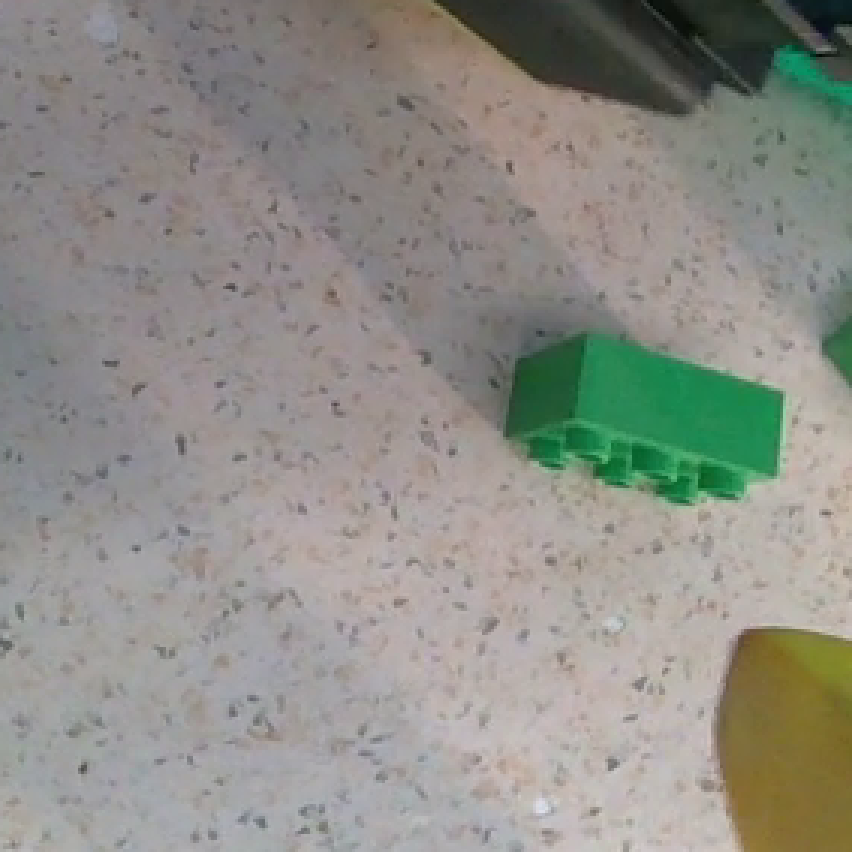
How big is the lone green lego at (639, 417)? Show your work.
True size ~ 5.7 cm
Opposite edges: (513, 383), (780, 456)
Size in the image = sqrt((780 - 513)**2 + (456 - 383)**2) = 277 px
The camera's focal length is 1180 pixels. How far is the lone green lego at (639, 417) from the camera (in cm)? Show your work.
Distance from the camera = focal length * true size / size in the image = 1180 * 5.7 / 277 = 24.3 cm
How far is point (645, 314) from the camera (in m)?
0.28
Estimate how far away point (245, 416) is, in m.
0.25
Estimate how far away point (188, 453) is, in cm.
24.5
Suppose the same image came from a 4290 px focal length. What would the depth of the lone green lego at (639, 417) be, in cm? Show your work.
Distance from the camera = focal length * true size / size in the image = 4290 * 5.7 / 277 = 88.3 cm
